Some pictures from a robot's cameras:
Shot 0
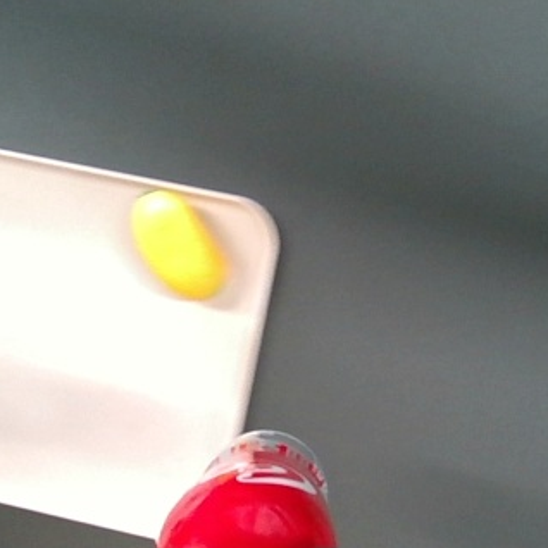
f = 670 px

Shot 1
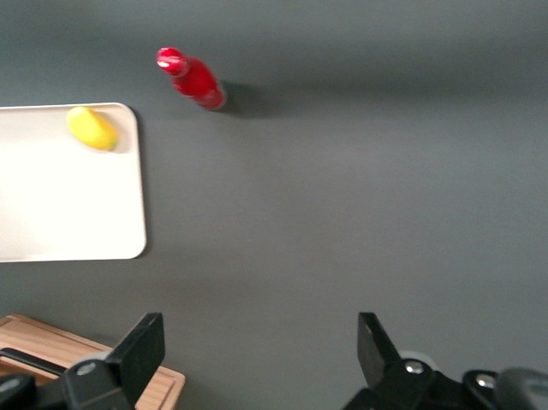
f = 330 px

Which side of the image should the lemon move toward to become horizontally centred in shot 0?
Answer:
right
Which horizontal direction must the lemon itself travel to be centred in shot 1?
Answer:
right
